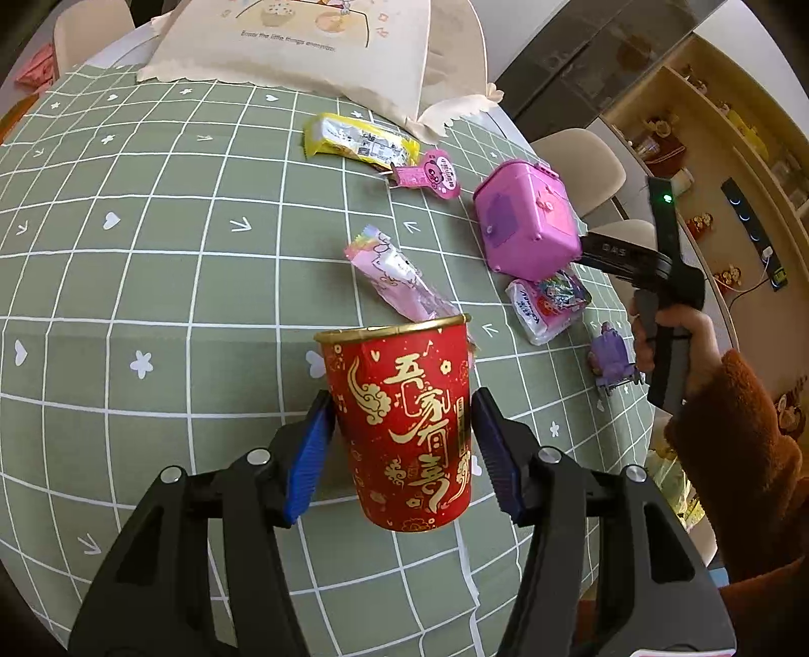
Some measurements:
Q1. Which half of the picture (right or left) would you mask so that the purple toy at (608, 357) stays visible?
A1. Left.

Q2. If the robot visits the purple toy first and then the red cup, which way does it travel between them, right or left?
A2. Left.

